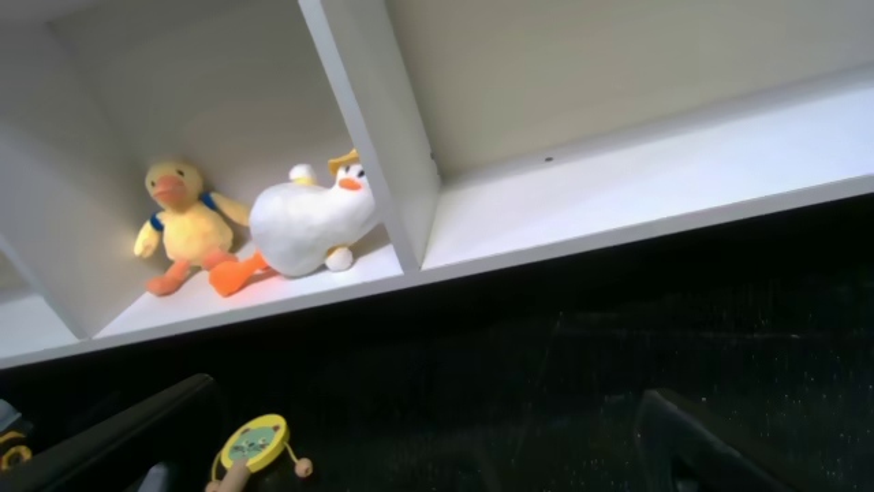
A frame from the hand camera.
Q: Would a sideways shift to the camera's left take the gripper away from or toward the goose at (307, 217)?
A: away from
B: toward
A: B
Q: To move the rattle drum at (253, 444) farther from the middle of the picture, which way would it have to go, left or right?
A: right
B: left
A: B
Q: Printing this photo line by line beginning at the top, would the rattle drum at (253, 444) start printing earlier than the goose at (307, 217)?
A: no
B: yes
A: A
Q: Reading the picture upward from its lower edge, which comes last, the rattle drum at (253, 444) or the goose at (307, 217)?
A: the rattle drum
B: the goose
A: B
